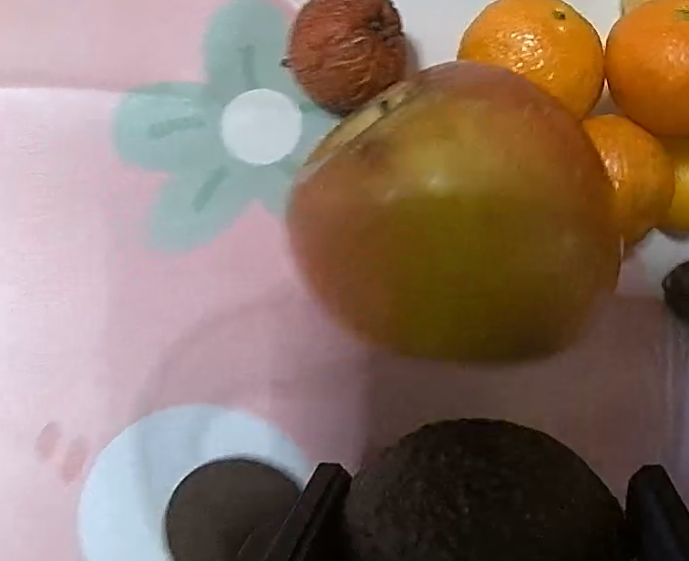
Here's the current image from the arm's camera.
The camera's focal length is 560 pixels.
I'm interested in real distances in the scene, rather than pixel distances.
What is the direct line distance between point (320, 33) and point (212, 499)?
Straight line: 114 mm.
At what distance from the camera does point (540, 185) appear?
Approximately 85 mm.
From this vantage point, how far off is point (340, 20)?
Estimated at 124 mm.
